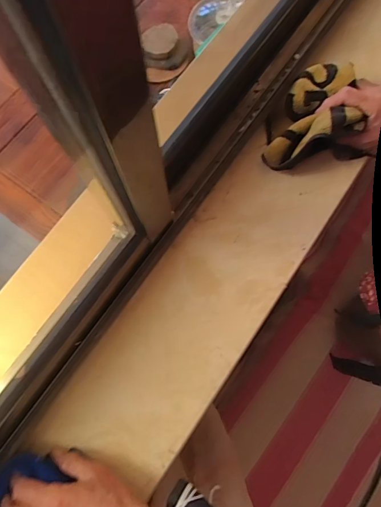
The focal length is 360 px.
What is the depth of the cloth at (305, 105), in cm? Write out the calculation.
Edges: (351, 64), (268, 167)
Real span ≈ 17.7 cm
Apparent span = √((351 - 268)² + (167 - 64)²) = 132 px
Distance from the camera = focal length × real span / apparent span = 360 × 17.7 / 132 = 48.3 cm
